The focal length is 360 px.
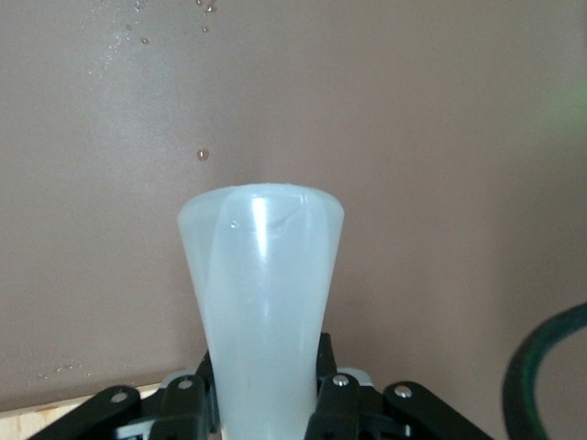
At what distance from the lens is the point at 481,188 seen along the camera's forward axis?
16.40 inches

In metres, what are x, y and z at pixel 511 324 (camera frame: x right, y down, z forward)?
(0.260, 0.124, 0.425)

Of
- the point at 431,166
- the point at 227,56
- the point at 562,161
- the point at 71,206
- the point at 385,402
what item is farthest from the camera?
the point at 562,161

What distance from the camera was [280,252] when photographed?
0.393 feet

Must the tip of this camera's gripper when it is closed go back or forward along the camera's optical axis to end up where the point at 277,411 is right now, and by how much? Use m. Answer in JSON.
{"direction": "back", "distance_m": 0.050}

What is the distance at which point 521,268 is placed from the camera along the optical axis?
429 millimetres

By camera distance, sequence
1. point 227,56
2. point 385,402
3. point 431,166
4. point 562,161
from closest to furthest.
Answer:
1. point 385,402
2. point 227,56
3. point 431,166
4. point 562,161

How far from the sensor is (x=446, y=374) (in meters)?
0.40

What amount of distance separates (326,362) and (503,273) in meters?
0.38

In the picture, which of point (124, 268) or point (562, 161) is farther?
point (562, 161)

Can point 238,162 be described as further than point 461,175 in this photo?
No

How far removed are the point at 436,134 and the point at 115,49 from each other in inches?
13.38

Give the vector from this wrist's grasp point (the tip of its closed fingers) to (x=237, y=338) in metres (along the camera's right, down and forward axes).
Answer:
(-0.009, -0.021, -0.046)

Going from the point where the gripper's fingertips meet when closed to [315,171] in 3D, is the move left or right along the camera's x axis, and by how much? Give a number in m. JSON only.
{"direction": "right", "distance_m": 0.032}

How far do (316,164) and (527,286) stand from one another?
0.996 ft

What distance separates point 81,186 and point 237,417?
280 millimetres

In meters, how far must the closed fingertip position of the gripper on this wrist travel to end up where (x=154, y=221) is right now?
0.21

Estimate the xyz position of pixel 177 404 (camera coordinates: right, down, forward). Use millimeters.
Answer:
(-35, 54, 105)

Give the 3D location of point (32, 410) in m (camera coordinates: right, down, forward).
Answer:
(-0.219, 0.157, 0.293)

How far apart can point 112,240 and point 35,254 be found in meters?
0.06

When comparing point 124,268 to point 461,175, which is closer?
point 124,268

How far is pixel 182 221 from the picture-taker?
134mm

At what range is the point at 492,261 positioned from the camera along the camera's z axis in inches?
16.50

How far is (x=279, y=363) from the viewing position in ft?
0.38

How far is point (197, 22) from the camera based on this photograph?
13.39 inches

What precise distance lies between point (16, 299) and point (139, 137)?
174mm

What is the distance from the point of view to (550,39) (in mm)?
445
